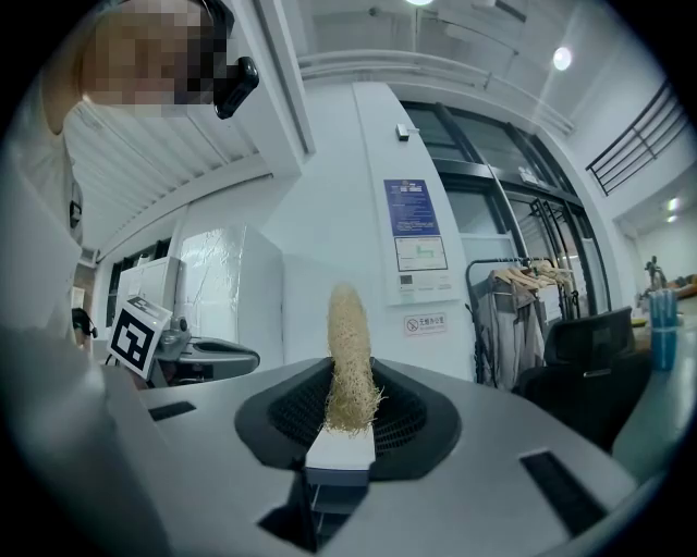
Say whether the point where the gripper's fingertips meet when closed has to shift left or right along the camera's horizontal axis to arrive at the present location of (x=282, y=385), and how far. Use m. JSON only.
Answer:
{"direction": "left", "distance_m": 0.023}

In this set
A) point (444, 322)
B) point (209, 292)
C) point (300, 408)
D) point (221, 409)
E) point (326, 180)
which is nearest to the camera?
point (221, 409)

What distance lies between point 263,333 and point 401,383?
0.769 metres

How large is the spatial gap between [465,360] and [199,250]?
59.28 inches

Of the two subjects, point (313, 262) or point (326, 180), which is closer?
point (313, 262)

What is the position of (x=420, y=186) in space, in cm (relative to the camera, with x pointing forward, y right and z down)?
(102.6, 51.0, -65.7)

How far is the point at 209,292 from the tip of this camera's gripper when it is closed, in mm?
720

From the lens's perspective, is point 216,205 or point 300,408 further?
point 216,205

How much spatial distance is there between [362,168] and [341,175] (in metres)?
0.175

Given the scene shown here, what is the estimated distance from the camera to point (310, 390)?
0.073 meters

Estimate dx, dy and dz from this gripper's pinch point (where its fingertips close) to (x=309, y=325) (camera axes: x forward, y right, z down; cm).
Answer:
(78.1, -21.2, 21.1)

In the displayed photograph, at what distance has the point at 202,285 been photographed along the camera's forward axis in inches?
22.24

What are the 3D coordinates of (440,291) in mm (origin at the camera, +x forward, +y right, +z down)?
(852, 513, 69)

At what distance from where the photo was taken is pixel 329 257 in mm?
975

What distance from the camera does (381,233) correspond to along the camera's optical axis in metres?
0.959

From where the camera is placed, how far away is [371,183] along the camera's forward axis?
107.9 centimetres

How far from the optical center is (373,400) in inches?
3.14

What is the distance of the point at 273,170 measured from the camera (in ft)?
3.520

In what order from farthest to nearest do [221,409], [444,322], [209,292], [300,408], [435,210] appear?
[435,210], [444,322], [209,292], [300,408], [221,409]

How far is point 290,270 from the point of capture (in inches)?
38.01

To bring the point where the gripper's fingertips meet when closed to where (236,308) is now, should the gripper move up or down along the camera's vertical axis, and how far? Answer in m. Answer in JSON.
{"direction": "down", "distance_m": 0.056}

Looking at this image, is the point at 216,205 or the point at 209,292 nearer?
the point at 209,292

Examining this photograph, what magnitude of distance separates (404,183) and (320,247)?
29.44 inches

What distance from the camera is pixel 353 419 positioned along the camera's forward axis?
0.257 ft

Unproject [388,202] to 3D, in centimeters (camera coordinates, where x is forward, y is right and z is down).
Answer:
(100.7, 25.7, -49.9)

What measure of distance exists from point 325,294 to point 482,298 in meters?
0.999

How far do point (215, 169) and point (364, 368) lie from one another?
6.566ft
